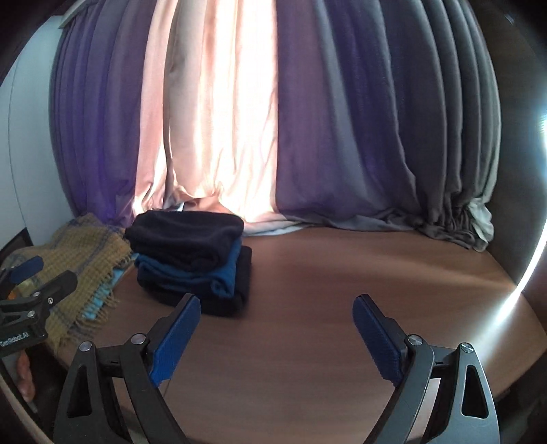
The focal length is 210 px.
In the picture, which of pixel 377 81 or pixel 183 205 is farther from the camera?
pixel 183 205

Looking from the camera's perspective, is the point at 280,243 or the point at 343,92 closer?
the point at 343,92

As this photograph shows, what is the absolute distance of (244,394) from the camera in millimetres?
250

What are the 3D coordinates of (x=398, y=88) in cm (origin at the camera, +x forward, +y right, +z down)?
(40.8, 34.5, -39.9)

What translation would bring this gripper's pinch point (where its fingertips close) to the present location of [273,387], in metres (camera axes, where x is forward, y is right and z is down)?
(0.132, -0.004, 0.206)

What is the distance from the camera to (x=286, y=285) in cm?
46.5

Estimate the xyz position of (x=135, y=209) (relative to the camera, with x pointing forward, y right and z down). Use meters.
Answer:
(0.659, -0.526, -0.082)

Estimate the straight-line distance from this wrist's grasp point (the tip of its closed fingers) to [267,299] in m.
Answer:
0.32

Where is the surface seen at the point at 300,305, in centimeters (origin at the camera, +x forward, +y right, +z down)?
(41.0, 5.2, 15.3)

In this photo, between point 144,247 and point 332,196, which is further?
point 332,196

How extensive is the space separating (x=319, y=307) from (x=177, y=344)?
36.5 cm

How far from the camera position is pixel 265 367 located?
0.29m

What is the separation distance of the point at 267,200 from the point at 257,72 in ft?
1.32

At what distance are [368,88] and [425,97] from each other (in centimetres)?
16.8

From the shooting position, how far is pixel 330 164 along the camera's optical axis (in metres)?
0.54

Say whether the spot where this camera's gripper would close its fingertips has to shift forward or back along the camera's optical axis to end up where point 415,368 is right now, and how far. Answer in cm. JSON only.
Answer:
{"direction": "back", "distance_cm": 7.8}

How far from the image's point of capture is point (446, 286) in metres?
0.39

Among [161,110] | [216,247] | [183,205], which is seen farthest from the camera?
[183,205]

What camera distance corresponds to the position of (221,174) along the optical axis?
0.57 metres

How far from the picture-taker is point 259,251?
58.7 cm

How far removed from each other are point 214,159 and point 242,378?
0.53m

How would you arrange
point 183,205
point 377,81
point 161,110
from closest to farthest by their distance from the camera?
point 377,81
point 161,110
point 183,205

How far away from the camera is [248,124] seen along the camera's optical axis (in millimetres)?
502

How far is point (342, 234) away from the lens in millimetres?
643

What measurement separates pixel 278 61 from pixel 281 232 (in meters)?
0.52

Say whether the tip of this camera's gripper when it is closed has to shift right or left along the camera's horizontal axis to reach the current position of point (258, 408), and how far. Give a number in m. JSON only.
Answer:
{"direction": "left", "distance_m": 0.026}

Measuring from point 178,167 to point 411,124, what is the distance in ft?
2.20
